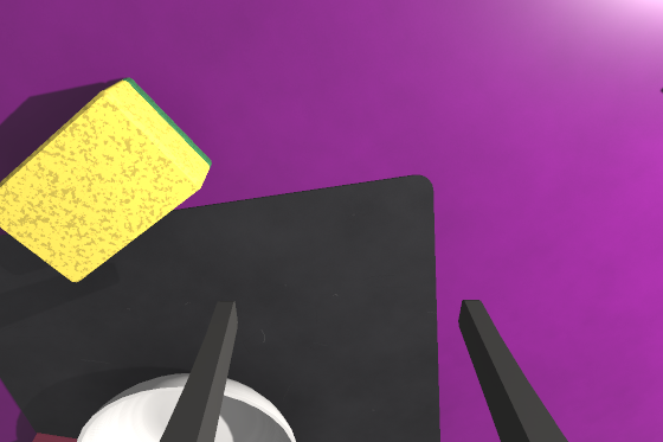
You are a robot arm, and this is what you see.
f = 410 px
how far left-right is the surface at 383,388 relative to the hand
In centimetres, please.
right 4.2 cm
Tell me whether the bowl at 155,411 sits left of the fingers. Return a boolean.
true
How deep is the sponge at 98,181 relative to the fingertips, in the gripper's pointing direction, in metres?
approximately 0.071 m
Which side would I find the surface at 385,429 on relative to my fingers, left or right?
right
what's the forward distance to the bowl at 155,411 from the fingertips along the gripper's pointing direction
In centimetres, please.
approximately 8.9 cm
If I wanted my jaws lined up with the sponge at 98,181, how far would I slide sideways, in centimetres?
left 12.4 cm
